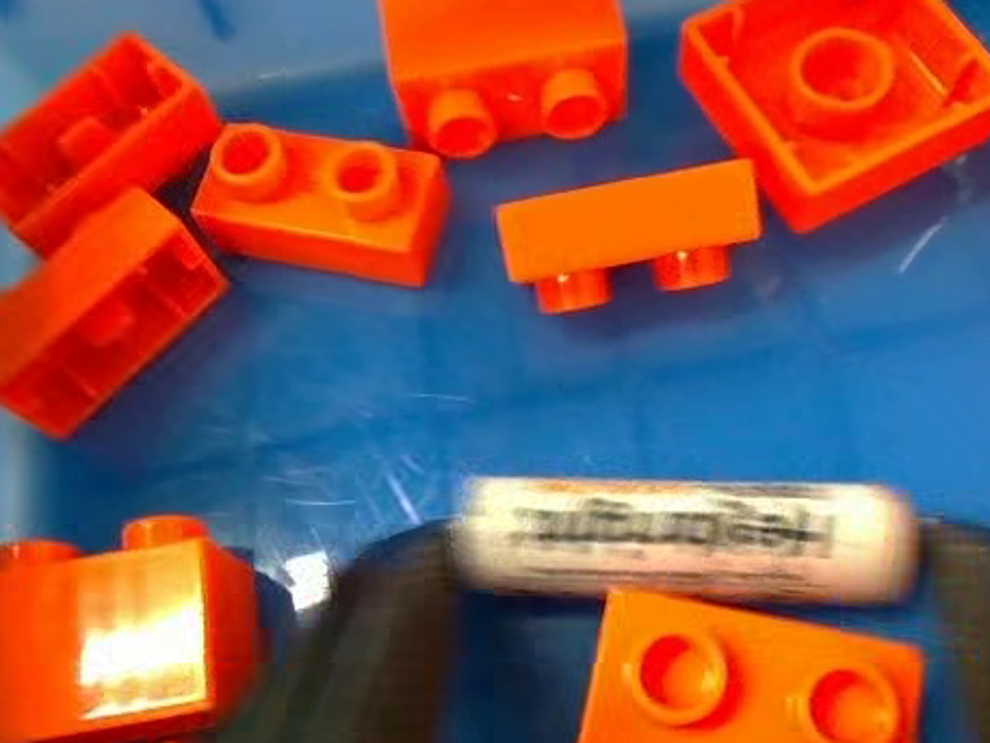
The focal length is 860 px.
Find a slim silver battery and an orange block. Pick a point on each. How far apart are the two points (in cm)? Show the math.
Slim silver battery: at (796, 542), depth ≈ 9.6 cm
Orange block: at (339, 206), depth ≈ 11.7 cm
Difference across the image ≈ 7.2 cm
Depth difference = 11.7 - 9.6 = 2.1 cm
Total distance = √(difference across the image² + depth difference²) = √(7.2² + 2.1²) = 7.5 cm
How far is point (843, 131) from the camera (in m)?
0.114
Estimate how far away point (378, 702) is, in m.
0.071
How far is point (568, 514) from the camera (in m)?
0.099
